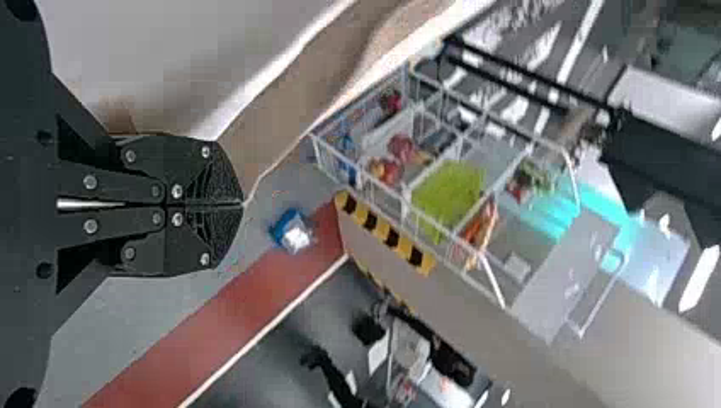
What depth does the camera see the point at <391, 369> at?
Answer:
approximately 822.8 cm
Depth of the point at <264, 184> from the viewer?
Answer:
approximately 192.2 cm
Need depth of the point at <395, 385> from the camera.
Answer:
approximately 855.0 cm
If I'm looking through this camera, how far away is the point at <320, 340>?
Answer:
approximately 403.2 cm
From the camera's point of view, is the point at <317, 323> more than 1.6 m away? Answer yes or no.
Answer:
yes
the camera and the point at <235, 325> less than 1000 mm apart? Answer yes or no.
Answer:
no
